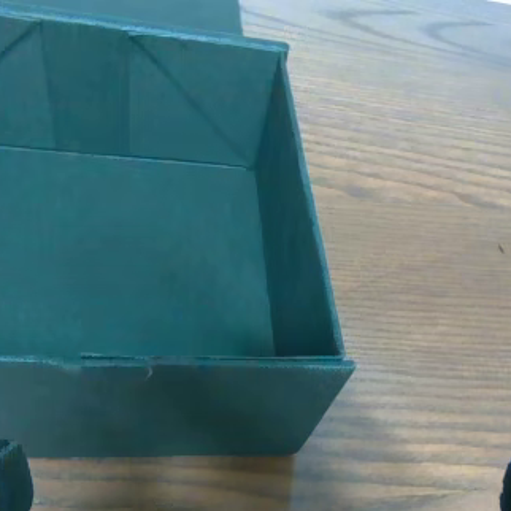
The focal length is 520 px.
The TCP must translate sideways to align with the box near 42,276, by 10.3 cm left.
Moving straight along its axis, the tool tip reaches the level of the box near 42,276 after 14.9 cm.
